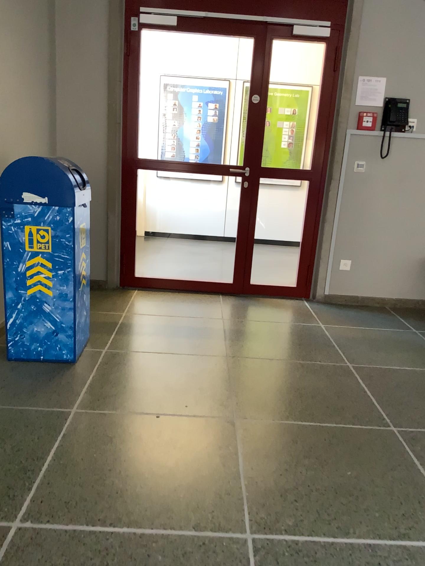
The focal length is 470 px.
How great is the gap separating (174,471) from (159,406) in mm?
475

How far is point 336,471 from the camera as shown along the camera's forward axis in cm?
181

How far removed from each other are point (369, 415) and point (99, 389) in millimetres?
1299

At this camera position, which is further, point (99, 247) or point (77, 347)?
point (99, 247)

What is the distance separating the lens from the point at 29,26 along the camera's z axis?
3.08 meters

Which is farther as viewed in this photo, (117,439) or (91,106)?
(91,106)

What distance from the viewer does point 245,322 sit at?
3400 millimetres

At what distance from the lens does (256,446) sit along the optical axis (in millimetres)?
1923

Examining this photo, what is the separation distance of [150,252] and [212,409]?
2.83 m

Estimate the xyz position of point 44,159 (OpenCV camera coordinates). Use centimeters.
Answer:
(-85, -59, 239)

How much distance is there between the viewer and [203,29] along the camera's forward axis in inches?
142

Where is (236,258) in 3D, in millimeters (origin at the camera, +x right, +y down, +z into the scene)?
(216, -155, 4055)

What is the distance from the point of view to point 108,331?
3039 mm

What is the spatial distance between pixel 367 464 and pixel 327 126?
273 cm

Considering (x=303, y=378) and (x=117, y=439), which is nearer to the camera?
(x=117, y=439)

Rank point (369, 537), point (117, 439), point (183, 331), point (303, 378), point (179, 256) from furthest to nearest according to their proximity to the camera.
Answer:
point (179, 256), point (183, 331), point (303, 378), point (117, 439), point (369, 537)

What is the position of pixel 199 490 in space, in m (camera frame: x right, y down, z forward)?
(-0.04, 0.75, 1.65)

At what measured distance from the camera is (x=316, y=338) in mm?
3182

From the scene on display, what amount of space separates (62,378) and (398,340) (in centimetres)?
221

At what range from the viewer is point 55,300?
8.14 ft

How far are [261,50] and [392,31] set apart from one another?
99cm

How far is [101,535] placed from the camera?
1.43 metres

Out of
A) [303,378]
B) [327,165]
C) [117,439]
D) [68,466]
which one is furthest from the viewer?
[327,165]
